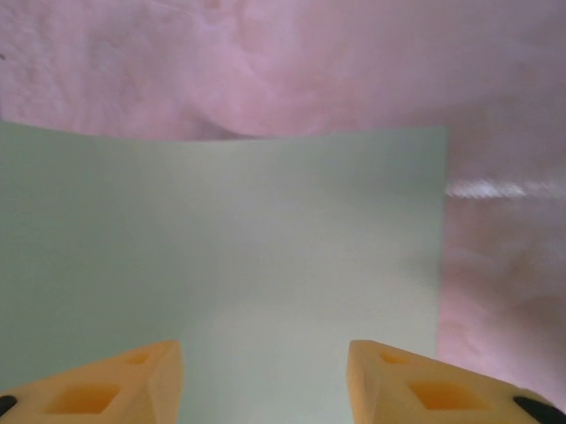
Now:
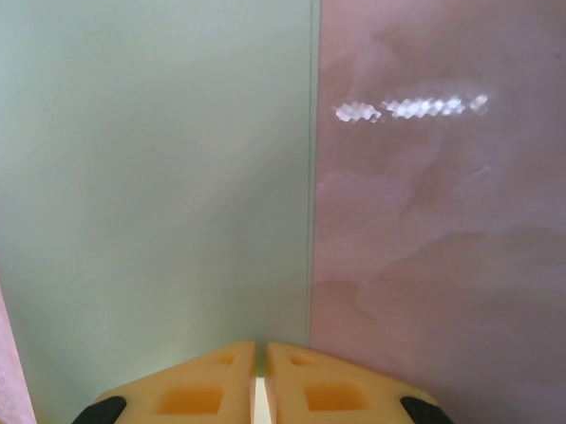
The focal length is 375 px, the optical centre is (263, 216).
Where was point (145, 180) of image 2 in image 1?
[310, 243]
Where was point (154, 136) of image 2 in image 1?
[322, 215]
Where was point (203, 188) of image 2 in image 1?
[355, 253]
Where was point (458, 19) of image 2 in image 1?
[538, 173]
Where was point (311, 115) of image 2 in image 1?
[440, 214]
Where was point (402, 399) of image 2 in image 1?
on the gripper
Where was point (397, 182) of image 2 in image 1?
[498, 261]
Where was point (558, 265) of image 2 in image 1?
out of view
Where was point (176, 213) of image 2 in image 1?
[330, 268]
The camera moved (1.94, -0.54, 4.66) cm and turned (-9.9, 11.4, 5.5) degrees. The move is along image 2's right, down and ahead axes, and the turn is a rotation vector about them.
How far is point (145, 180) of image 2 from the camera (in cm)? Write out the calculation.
Same point in image 1: (310, 243)
Lens distortion: small
Without the rotation = (310, 243) rotated by (9.9, -11.4, -5.5) degrees = (234, 177)
Disparity in x = 234 - 145 = 89 px
Pixels from centre = 234 - 263 = -29 px
Depth = (focal length · move right - pixels from centre · move ahead) / disparity = (375 · 1.94 - (-29) · 4.66) / 89 = (727.5 - (-135.14)) / 89 = 862.64 / 89 = 9.7 cm
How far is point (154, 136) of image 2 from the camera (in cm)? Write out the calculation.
Same point in image 1: (322, 215)
Lens distortion: small
Without the rotation = (322, 215) rotated by (9.9, -11.4, -5.5) degrees = (244, 148)
Disparity in x = 244 - 154 = 90 px
Pixels from centre = 244 - 263 = -19 px
Depth = (focal length · move right - pixels from centre · move ahead) / disparity = (375 · 1.94 - (-19) · 4.66) / 90 = (727.5 - (-88.54)) / 90 = 816.04 / 90 = 9.1 cm
